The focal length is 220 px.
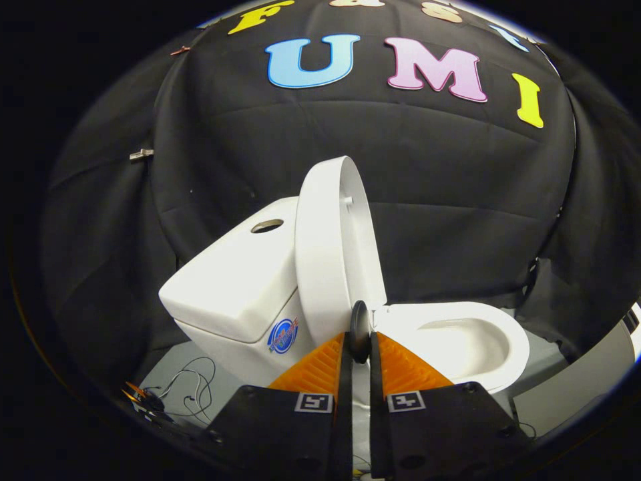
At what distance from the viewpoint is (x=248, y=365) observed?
0.718 feet

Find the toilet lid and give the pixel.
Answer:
(328, 248)

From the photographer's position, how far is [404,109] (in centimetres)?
52.4

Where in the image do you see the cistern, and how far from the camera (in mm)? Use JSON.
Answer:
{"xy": [231, 280], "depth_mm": 211}

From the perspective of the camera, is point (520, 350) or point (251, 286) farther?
point (520, 350)

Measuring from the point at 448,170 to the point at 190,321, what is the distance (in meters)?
0.777

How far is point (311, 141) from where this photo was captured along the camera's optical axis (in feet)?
2.017

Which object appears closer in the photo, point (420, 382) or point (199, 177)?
point (420, 382)

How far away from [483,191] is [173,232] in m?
1.236

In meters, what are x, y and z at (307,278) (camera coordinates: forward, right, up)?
(0.148, -0.009, -0.030)

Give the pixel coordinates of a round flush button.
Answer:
(268, 226)

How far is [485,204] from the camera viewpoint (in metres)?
0.622

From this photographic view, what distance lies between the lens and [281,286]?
0.703 feet

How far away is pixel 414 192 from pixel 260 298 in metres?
0.630

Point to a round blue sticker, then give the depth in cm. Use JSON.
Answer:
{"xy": [282, 335], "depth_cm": 20.6}

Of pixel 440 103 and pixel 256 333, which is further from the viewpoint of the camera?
pixel 440 103

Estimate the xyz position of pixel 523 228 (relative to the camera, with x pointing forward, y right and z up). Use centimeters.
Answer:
(62.6, 84.5, 7.5)

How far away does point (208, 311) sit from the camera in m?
0.175

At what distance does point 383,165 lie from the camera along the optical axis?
2.043 feet

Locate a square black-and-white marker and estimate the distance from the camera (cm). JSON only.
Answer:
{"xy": [314, 403], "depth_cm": 6.0}

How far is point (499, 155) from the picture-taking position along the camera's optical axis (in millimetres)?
522

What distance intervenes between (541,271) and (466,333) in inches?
28.85

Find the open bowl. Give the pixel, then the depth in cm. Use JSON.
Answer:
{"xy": [469, 341], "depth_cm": 43.0}
